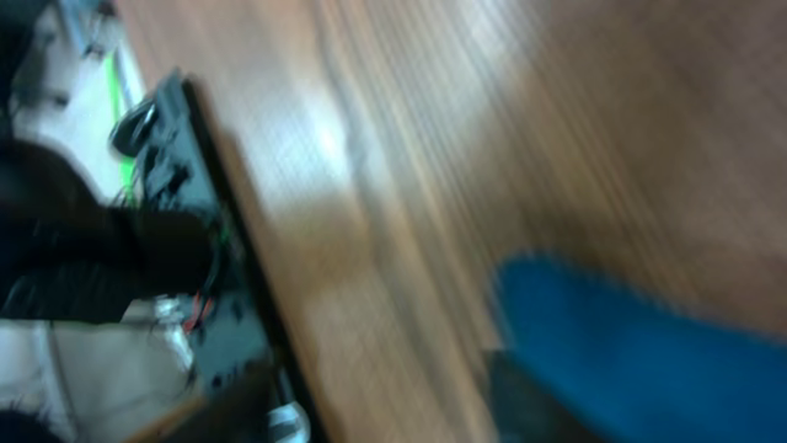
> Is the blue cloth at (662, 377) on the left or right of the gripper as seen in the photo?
right
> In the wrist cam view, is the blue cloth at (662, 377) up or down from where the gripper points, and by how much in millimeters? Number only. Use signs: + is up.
-78
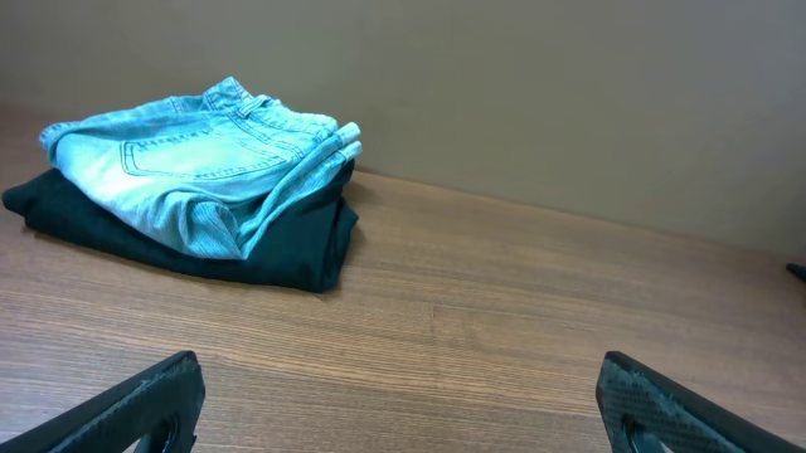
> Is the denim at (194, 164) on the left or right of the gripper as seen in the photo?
left
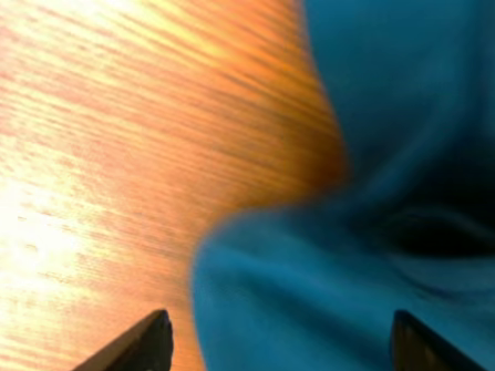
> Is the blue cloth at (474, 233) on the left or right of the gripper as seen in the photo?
right
